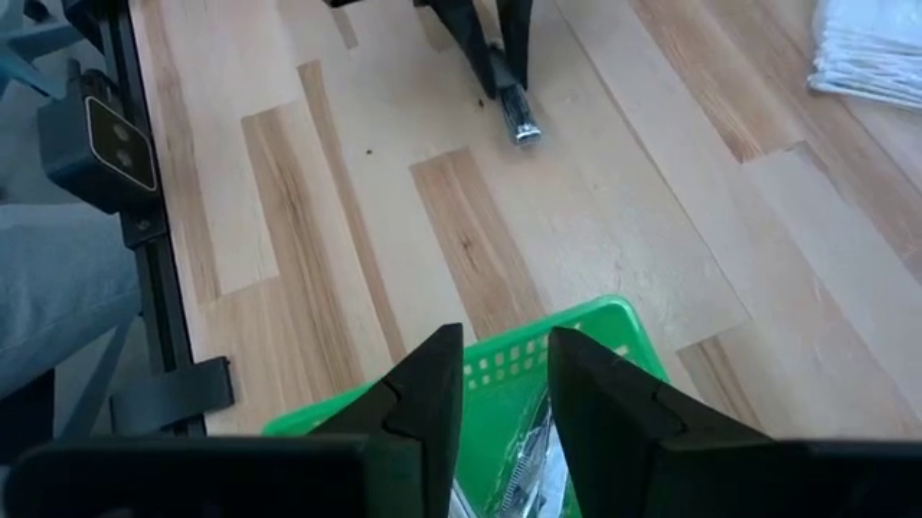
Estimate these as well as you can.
[INFO] TCP to the green tray at pixel (x=504, y=360) along tool axis (cm): 7.7
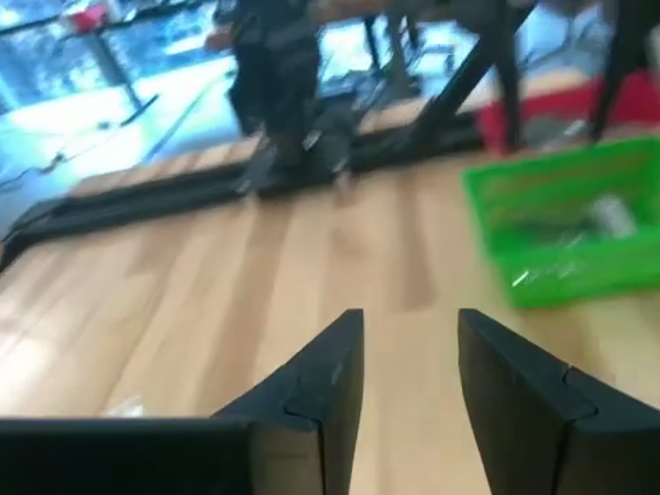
[INFO] TCP to the red tray at pixel (x=644, y=109) along tool axis (cm): 31.1
